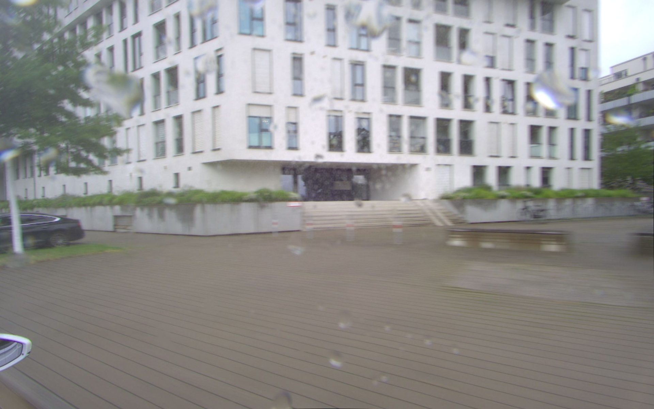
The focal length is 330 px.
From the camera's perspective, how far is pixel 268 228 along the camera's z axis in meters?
15.2

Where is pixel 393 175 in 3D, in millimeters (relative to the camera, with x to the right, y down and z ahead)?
(4555, -2313, 23062)

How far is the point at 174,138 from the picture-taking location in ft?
67.3

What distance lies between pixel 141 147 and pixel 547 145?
28.6 m

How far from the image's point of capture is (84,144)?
11639 mm

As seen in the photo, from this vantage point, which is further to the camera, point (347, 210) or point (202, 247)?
point (347, 210)

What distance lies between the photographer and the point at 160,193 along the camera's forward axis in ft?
58.0

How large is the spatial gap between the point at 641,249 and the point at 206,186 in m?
18.4

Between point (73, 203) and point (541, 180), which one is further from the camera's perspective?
point (541, 180)

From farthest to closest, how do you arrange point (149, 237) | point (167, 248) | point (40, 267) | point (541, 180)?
point (541, 180)
point (149, 237)
point (167, 248)
point (40, 267)

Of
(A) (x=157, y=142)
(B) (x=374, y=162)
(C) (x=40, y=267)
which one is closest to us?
(C) (x=40, y=267)

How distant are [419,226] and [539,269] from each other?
35.2 feet

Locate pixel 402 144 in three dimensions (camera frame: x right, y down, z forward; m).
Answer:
(4.70, -4.00, 21.06)

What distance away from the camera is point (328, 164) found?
2143 cm

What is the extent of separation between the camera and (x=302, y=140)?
62.0ft

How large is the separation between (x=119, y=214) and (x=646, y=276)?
2099cm

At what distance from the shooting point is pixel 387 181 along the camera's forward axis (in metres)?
23.6

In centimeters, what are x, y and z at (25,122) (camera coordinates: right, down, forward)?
(-825, -232, 915)

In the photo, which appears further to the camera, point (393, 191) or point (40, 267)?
point (393, 191)

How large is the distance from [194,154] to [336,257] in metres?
13.9

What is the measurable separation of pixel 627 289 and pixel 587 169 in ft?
85.2

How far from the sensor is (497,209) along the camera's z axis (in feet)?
62.9

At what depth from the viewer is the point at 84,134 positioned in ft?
31.4
